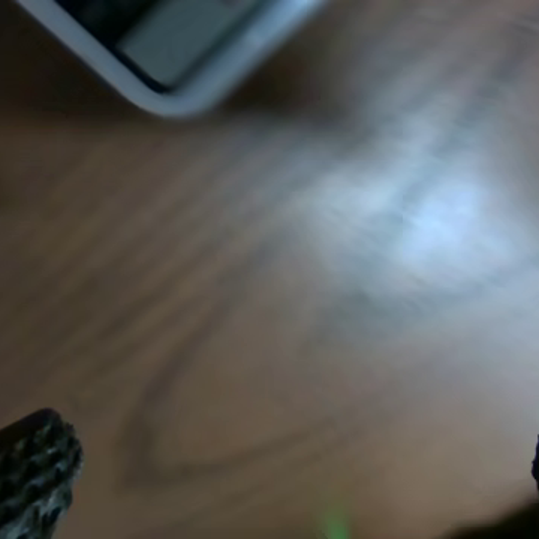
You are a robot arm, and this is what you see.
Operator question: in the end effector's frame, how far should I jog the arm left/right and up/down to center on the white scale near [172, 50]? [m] 0.027 to the left / 0.069 up
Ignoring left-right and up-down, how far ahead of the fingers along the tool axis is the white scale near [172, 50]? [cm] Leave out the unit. 3.7
